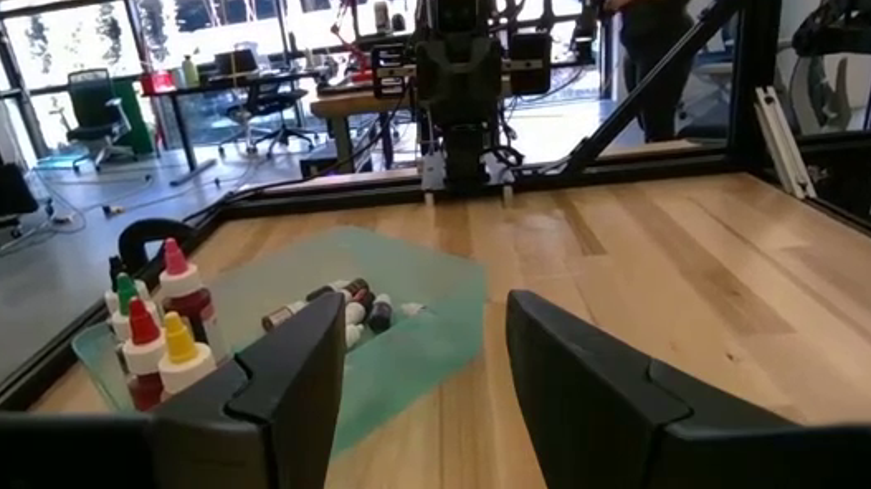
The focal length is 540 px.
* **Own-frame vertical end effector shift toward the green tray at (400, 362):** down
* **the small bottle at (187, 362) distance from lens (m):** 0.274
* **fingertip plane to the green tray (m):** 0.200
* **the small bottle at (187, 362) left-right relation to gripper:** left
